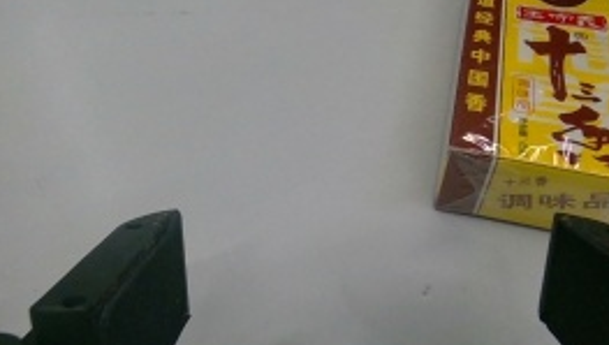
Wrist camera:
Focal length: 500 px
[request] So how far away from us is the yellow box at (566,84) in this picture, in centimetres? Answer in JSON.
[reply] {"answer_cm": 14.0}
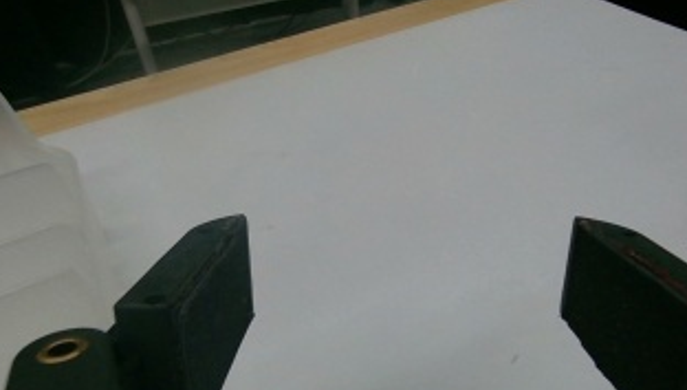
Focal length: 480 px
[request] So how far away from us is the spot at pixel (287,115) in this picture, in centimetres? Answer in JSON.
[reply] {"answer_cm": 37.4}
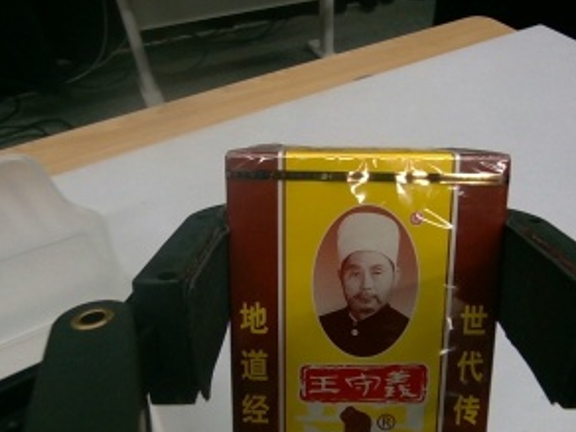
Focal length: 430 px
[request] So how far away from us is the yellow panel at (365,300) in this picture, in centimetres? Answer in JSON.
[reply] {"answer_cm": 8.9}
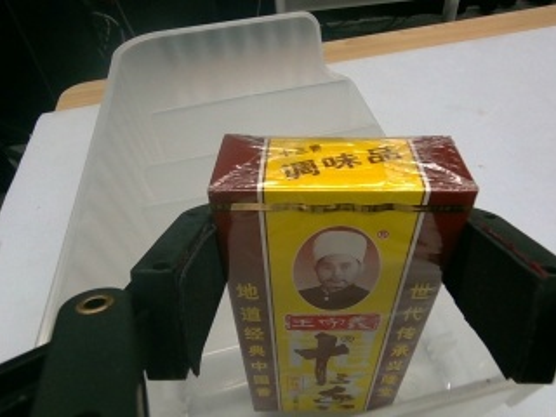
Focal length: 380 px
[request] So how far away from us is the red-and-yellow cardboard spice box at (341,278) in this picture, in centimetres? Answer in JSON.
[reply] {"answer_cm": 9.3}
